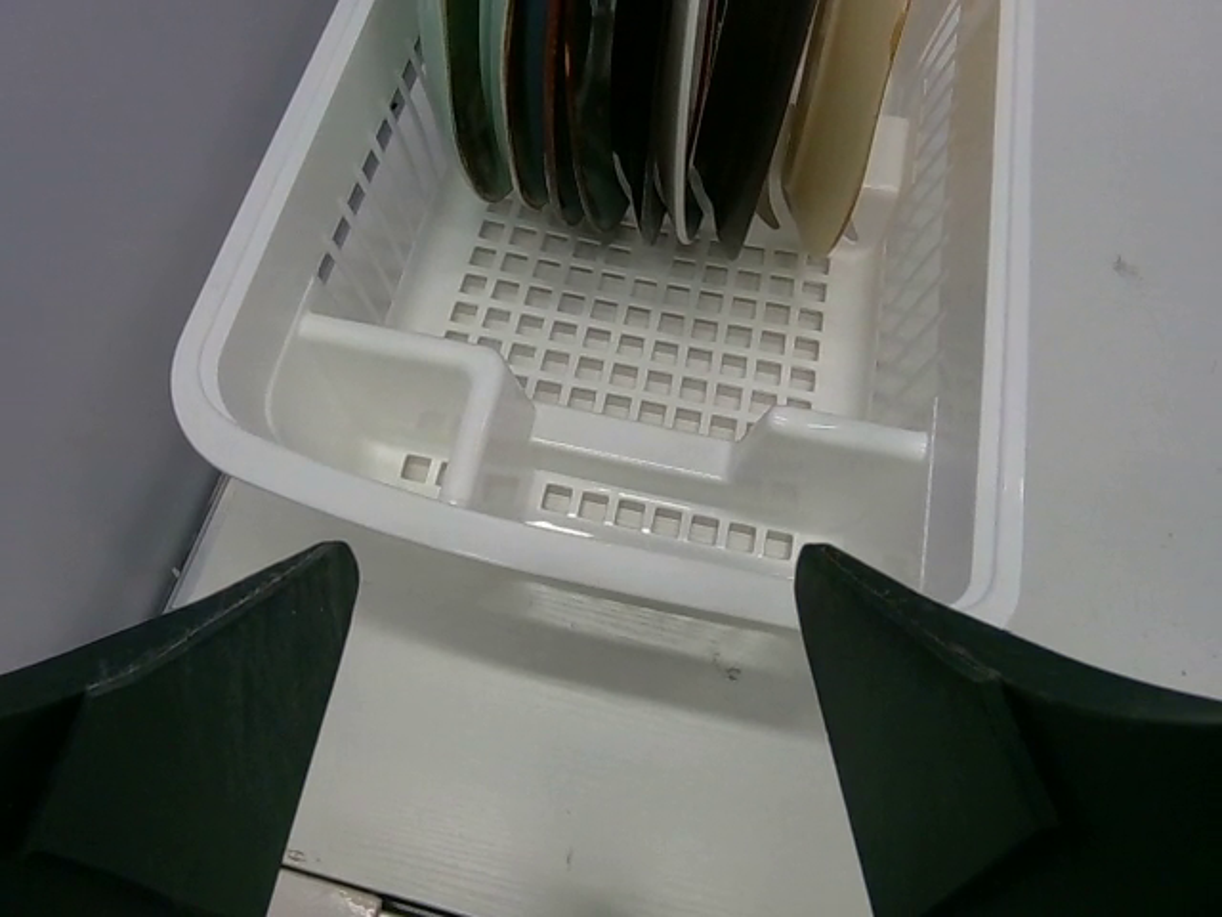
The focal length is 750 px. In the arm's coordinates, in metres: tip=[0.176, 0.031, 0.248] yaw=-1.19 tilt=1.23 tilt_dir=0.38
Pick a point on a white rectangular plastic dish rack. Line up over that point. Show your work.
White rectangular plastic dish rack: pixel (631, 574)
Where the gripper would land: (590, 668)
Error right in the image: about 0.016 m
Error up in the image: about 0.018 m
Image right, in the arm's axes = (cos(yaw), sin(yaw)) = (cos(-1.19), sin(-1.19)) = (0.372, -0.928)
Image up, in the arm's axes = (-sin(yaw), cos(yaw)) = (0.928, 0.372)
Move = error right * image right + error up * image up = 0.016 * (0.372, -0.928) + 0.018 * (0.928, 0.372) = (0.023, -0.008) m
Goal = tip + move = (0.176, 0.031) + (0.023, -0.008) = (0.199, 0.023) m
Length of the move = sqrt(0.023^2 + (-0.008)^2) = 0.024 m
Lined up before moving (within 0.02 m)? 0.024 >= 0.02, so no
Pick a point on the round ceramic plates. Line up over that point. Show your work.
Round ceramic plates: pixel (650, 96)
Where the gripper would land: (590, 668)
Error right in the image: about 0.026 m
Error up in the image: about 0.217 m
Image right, in the arm's axes = (cos(yaw), sin(yaw)) = (cos(-1.19), sin(-1.19)) = (0.372, -0.928)
Image up, in the arm's axes = (-sin(yaw), cos(yaw)) = (0.928, 0.372)
Move = error right * image right + error up * image up = 0.026 * (0.372, -0.928) + 0.217 * (0.928, 0.372) = (0.211, 0.057) m
Goal = tip + move = (0.176, 0.031) + (0.211, 0.057) = (0.387, 0.088) m
Length of the move = sqrt(0.211^2 + 0.057^2) = 0.219 m
Lined up before moving (within 0.02 m)? 0.219 >= 0.02, so no
